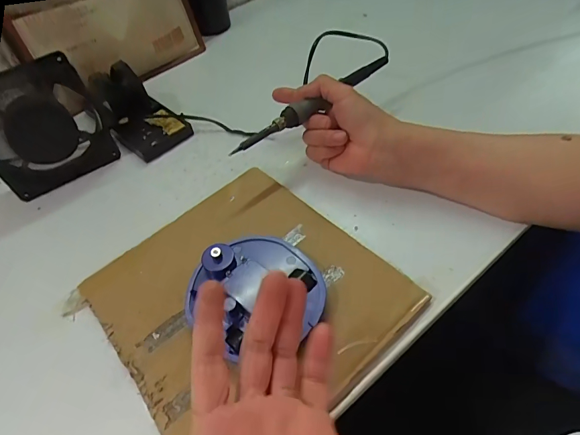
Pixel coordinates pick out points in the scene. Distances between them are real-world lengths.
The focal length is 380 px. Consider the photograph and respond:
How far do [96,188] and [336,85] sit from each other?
0.287 metres

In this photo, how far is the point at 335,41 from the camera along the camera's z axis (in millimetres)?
463

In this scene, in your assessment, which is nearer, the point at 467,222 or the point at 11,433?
the point at 11,433

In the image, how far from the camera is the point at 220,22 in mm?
651

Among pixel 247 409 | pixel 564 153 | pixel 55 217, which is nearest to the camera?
pixel 247 409

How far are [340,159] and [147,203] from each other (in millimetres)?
211

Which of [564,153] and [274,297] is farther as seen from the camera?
[564,153]

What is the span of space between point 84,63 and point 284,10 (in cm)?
29.1

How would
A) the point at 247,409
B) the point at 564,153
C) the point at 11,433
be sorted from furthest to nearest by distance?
the point at 564,153 → the point at 11,433 → the point at 247,409

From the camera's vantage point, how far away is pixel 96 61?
506mm

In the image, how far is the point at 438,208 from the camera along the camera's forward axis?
37.1 cm

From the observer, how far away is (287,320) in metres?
0.216

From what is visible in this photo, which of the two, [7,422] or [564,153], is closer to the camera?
[7,422]

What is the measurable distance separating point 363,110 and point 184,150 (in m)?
0.212

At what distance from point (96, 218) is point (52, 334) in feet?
0.427

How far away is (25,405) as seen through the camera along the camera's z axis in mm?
287

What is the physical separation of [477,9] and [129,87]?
1.377 feet

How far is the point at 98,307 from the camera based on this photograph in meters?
0.324

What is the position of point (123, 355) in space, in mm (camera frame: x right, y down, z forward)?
(-133, 110, 297)

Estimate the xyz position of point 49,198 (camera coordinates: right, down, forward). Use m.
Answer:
(-0.271, -0.022, 0.422)

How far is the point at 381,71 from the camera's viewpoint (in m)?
0.445

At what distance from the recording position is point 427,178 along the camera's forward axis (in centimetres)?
37.0

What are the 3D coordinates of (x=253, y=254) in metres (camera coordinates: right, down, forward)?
(-0.032, 0.032, 0.329)
